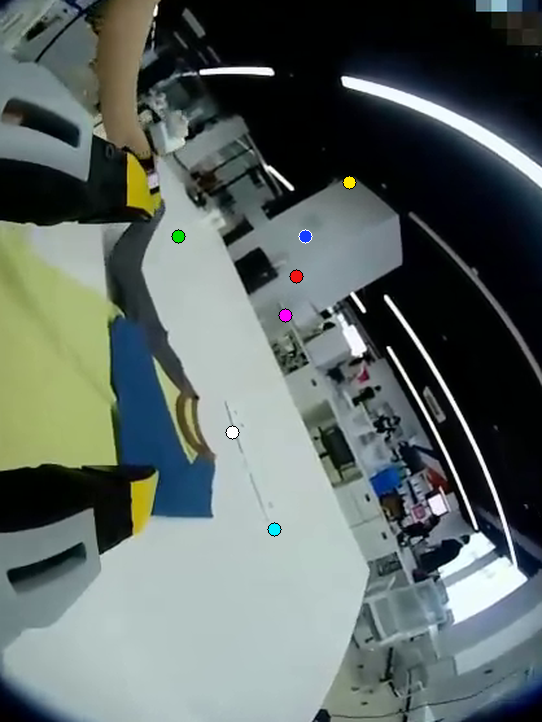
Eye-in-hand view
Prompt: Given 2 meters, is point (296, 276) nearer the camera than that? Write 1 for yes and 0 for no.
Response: 0

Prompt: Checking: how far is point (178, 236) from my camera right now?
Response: roughly 0.89 meters

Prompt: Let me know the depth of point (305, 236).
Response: roughly 3.06 meters

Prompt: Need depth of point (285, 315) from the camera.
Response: roughly 2.85 meters

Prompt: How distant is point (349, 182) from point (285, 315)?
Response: roughly 2.17 meters

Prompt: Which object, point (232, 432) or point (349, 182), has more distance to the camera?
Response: point (349, 182)

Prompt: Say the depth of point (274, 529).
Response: roughly 0.50 meters

